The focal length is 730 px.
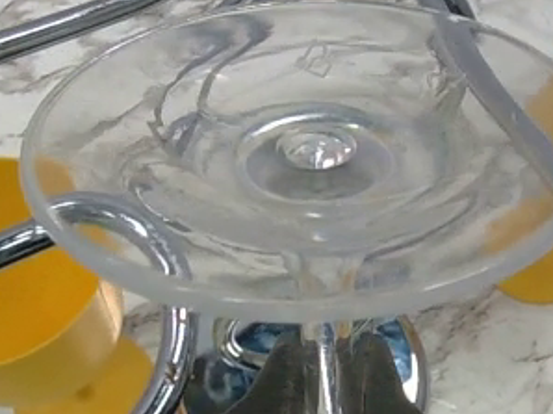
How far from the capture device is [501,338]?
0.422m

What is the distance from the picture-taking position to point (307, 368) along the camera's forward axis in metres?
0.123

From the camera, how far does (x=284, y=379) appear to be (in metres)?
0.115

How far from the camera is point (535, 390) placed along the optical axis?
0.405 m

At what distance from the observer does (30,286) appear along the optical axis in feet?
1.046

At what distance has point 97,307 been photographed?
0.897 feet

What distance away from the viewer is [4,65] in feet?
1.706

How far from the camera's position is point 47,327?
32.5 centimetres
